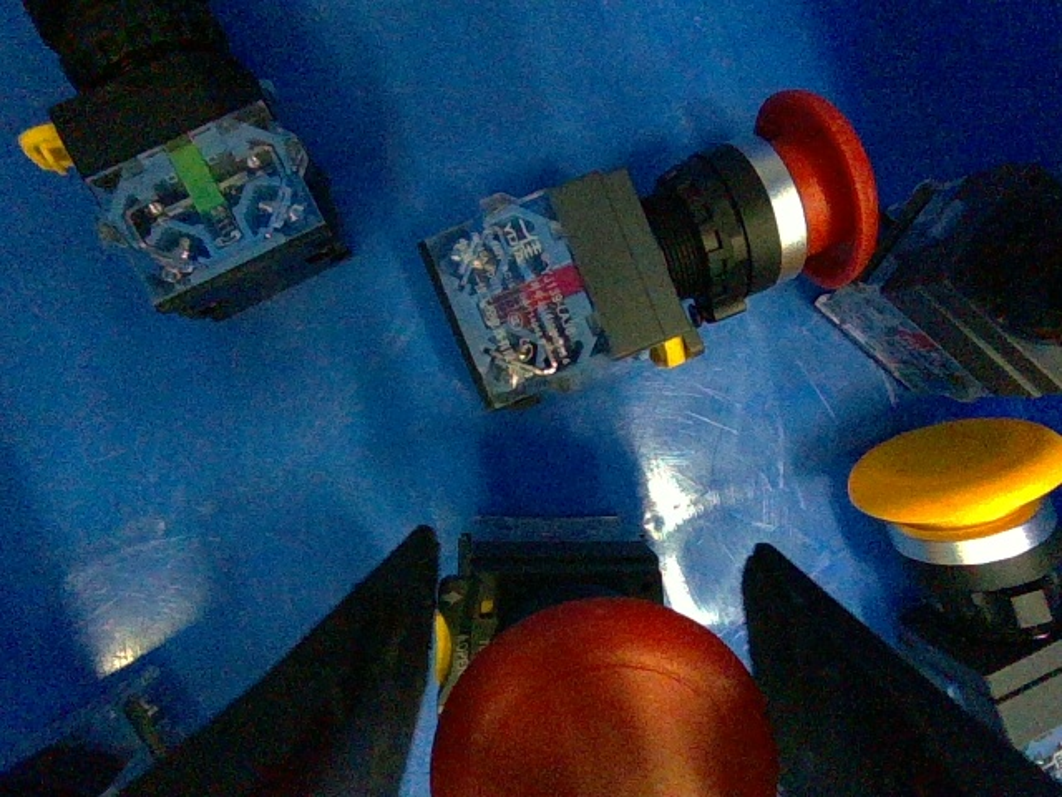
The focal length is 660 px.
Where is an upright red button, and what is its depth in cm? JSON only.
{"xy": [606, 704], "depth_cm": 6.6}
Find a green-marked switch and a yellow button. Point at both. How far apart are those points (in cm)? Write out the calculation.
Green-marked switch: at (199, 201), depth ≈ 10.9 cm
Yellow button: at (961, 482), depth ≈ 11.7 cm
Difference across the image ≈ 14.0 cm
Depth difference = 11.7 − 10.9 = 0.8 cm
Total distance = √(difference across the image² + depth difference²) = √(14.0² + 0.8²) = 14.0 cm
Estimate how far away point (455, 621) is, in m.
0.11
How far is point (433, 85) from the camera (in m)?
0.14
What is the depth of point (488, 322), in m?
0.11
